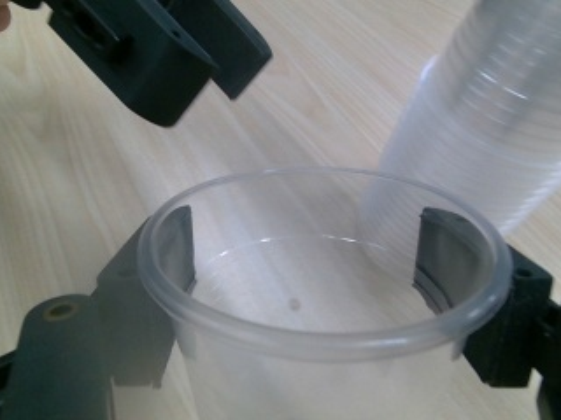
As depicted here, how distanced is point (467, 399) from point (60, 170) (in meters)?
0.24

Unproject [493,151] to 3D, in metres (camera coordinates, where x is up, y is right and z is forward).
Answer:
(0.021, 0.075, 0.136)

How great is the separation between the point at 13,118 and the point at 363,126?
0.24 meters

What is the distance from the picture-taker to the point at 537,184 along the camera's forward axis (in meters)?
0.15

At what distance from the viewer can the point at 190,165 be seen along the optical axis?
9.24 inches

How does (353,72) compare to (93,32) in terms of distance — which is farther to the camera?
(353,72)

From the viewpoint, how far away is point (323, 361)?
2.45 inches

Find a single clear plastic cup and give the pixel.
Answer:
(323, 272)

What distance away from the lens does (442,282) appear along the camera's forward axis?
0.11m

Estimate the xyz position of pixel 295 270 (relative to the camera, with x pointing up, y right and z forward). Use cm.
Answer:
(-3.1, 0.7, 19.3)

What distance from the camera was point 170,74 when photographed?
0.307 feet

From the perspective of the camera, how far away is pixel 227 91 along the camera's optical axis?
5.56 inches

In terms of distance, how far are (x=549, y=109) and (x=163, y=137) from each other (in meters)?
0.20

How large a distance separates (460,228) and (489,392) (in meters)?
0.12

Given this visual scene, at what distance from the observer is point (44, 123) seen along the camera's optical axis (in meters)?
0.24

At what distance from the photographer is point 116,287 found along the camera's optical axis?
0.240 feet

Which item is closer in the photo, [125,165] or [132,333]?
[132,333]

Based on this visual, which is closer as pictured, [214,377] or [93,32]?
[214,377]
